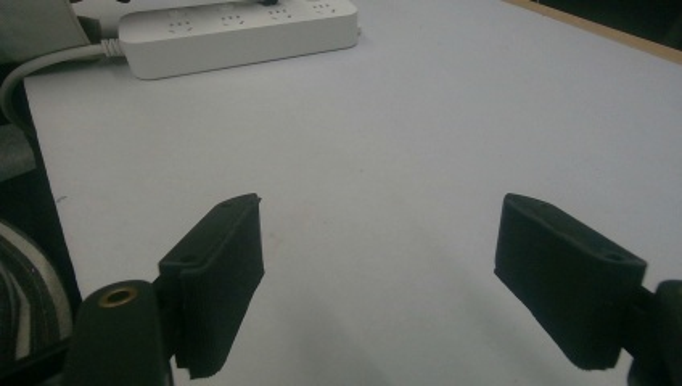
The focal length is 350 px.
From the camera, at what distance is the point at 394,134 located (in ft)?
0.805

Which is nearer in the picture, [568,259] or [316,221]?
[568,259]

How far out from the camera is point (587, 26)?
396 millimetres

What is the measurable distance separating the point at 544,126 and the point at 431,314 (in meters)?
0.183

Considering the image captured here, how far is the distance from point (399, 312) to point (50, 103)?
0.941ft

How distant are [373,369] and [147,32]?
0.961 ft

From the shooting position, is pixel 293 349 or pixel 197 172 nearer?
pixel 293 349

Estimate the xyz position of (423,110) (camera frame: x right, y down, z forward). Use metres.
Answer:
(0.064, -0.063, 0.268)

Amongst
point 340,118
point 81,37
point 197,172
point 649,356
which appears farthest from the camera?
point 81,37

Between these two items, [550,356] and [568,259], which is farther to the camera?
[550,356]

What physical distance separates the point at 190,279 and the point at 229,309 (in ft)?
0.049

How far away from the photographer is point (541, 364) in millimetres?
143

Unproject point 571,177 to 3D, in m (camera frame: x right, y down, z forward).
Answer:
(0.147, -0.009, 0.221)

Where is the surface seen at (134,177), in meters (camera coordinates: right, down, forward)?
(-0.123, -0.009, 0.208)

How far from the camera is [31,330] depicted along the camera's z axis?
147 millimetres

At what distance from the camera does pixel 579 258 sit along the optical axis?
2.83 inches

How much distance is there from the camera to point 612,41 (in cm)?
36.9

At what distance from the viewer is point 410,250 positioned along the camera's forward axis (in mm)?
179

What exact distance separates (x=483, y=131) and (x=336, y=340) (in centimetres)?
18.2

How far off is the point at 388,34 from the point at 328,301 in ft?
0.984

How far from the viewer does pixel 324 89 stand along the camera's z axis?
0.283m

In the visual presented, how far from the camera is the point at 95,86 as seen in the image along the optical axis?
10.81 inches

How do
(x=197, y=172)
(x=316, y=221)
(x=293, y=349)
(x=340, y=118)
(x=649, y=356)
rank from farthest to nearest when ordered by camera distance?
(x=340, y=118) → (x=197, y=172) → (x=316, y=221) → (x=293, y=349) → (x=649, y=356)
